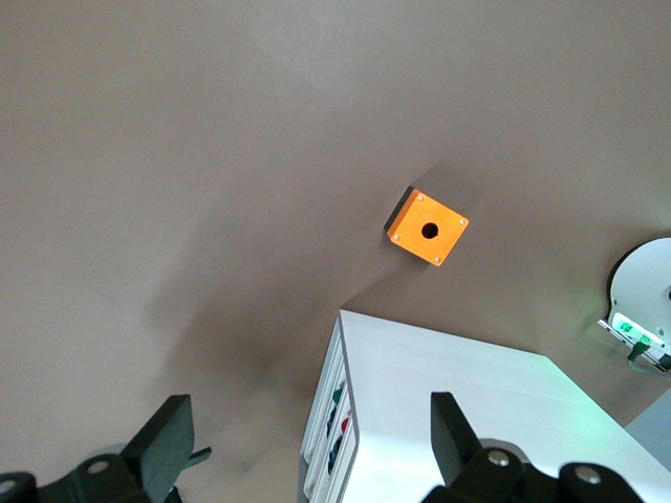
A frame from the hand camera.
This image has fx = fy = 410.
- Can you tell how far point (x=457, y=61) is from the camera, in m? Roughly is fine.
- About 0.51 m
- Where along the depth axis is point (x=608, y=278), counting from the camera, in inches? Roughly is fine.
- About 24 in
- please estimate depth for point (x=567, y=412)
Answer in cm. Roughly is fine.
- About 49 cm
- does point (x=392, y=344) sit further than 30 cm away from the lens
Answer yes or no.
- Yes
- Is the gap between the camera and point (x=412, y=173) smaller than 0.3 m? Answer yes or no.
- No
